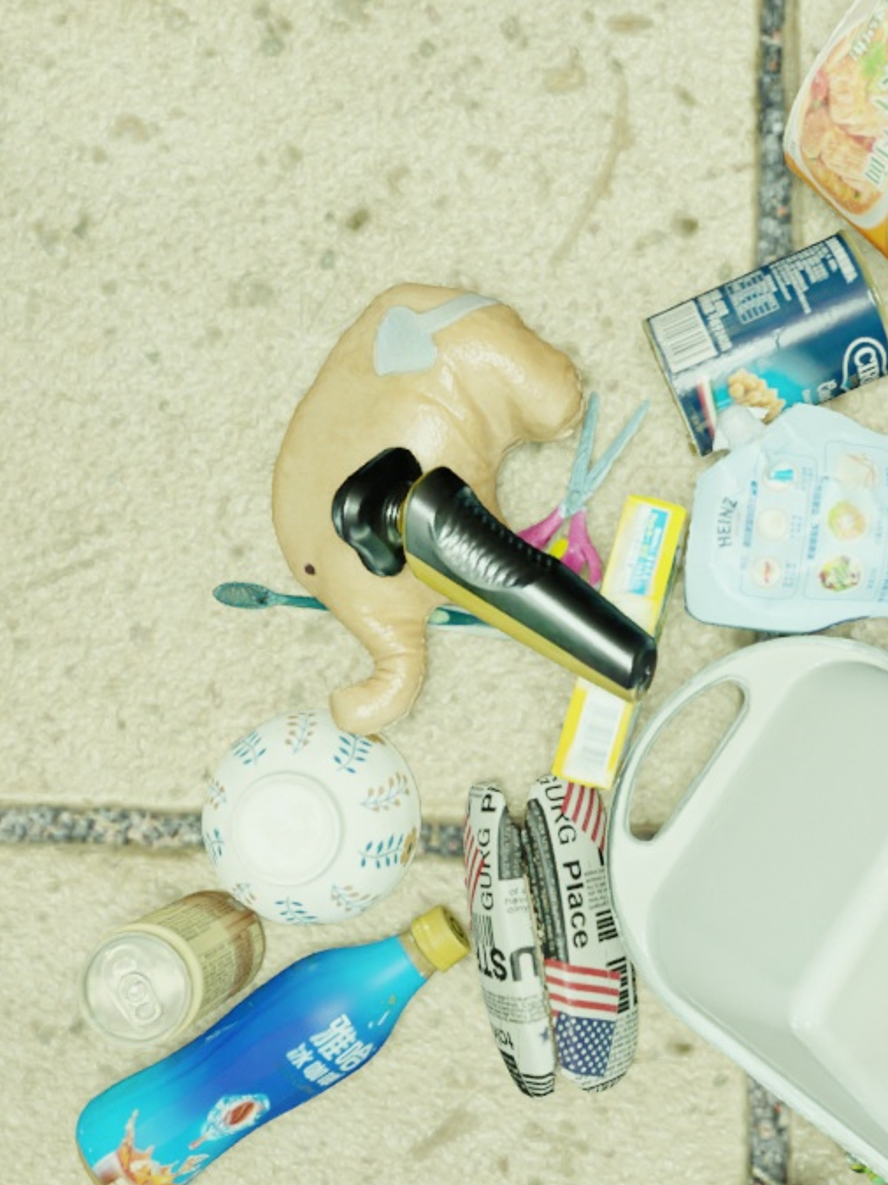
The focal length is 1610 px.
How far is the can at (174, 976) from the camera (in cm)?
79.9
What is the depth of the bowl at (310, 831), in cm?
82.3
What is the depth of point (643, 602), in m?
0.78
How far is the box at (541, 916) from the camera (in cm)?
81.9
